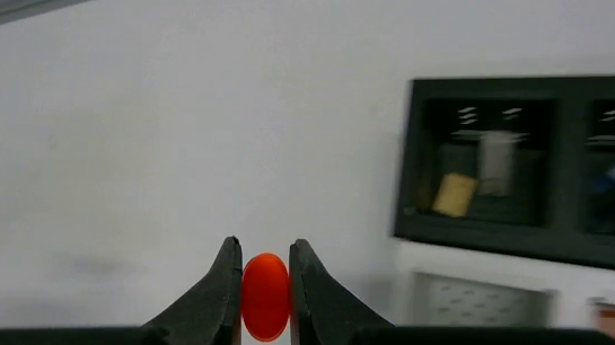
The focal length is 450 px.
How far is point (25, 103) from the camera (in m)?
0.694
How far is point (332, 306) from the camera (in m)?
0.089
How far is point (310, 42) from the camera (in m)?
0.489
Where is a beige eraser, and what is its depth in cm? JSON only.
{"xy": [457, 188], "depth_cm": 35.5}
